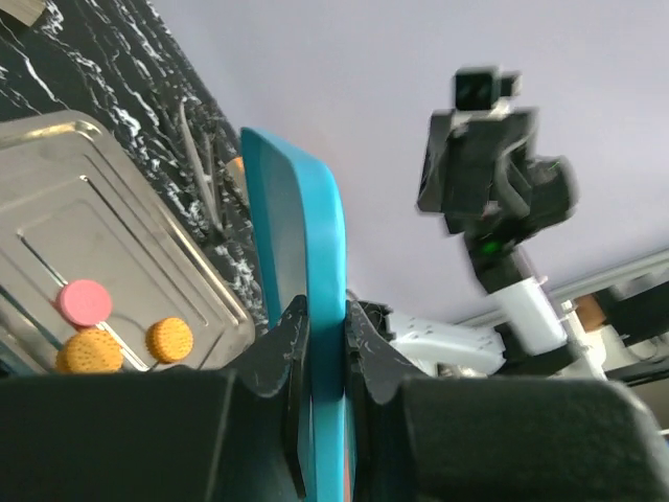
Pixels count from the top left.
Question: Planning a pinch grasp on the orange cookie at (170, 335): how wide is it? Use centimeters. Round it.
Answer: 5cm

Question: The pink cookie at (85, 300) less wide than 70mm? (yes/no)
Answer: yes

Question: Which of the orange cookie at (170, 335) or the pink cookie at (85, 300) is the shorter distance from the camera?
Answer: the pink cookie

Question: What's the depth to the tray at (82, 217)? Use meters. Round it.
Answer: 0.41m

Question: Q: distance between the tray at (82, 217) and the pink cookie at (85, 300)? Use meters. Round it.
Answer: 0.10m

